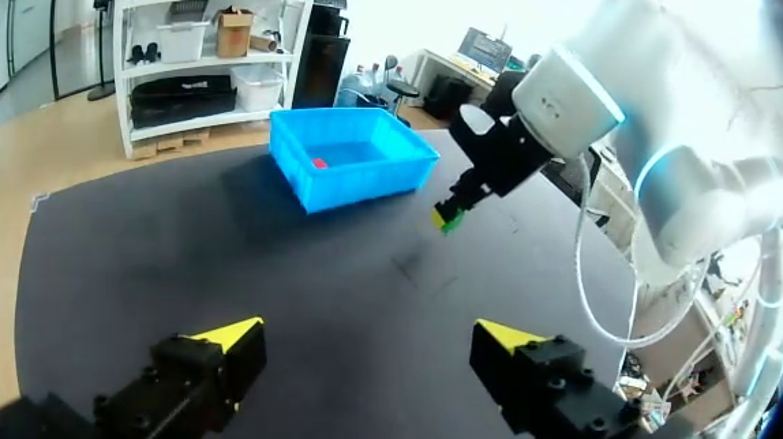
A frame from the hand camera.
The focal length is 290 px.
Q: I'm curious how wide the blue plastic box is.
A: 10 in
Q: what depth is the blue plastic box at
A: 21 in
